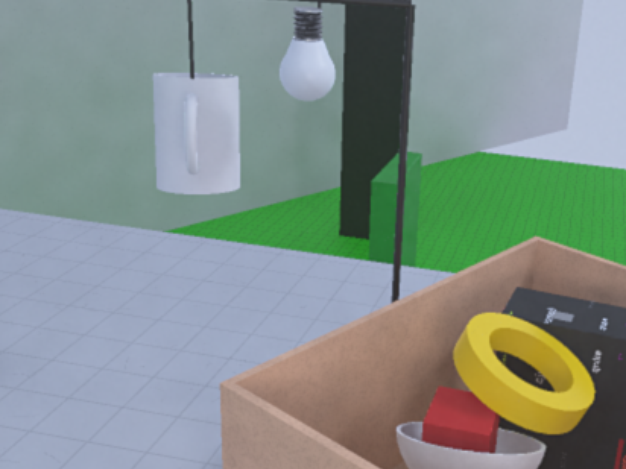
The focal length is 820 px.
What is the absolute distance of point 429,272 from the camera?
1155 millimetres

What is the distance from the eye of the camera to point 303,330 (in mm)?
999

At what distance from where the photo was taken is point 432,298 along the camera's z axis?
71.3 centimetres

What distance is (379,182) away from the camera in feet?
6.961

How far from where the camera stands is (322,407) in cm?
64.9

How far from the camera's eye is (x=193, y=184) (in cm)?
77.3

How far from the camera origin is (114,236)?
4.174ft

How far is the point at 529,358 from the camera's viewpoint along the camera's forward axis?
668 millimetres
